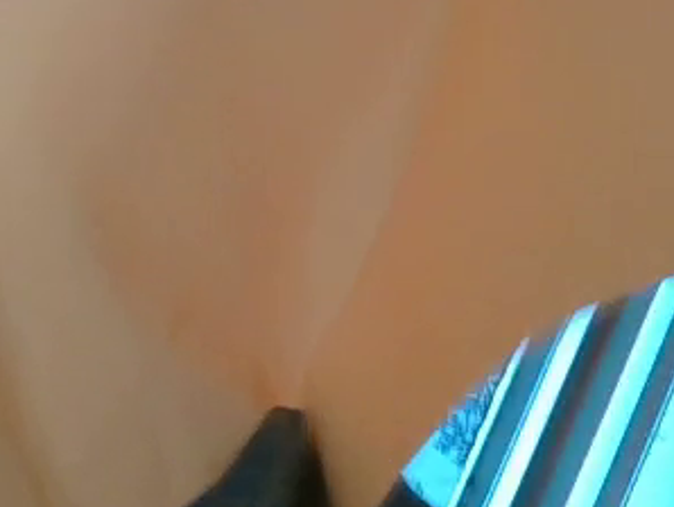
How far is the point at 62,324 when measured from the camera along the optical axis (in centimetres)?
19.8

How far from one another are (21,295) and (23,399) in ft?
0.076

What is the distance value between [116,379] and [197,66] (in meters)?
0.076

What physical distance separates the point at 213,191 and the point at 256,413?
5.4 centimetres

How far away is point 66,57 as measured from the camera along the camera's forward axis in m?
0.201

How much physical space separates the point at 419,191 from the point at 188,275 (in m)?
0.059

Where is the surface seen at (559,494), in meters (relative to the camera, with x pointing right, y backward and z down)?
(0.062, -0.243, 0.067)

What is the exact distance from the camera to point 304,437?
4.99 inches

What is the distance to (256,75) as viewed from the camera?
0.711 feet

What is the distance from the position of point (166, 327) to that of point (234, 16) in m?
0.075

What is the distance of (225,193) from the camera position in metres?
0.214

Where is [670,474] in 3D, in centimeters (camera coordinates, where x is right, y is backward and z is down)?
(9.7, -25.5, 6.4)

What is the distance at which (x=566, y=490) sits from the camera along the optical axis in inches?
9.59

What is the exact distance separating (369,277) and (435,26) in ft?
0.215

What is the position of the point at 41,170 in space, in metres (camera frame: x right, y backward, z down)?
(-0.066, -0.198, -0.018)

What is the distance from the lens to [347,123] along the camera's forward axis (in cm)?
22.2

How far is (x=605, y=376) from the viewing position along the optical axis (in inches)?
9.81

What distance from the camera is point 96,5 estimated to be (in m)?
0.203
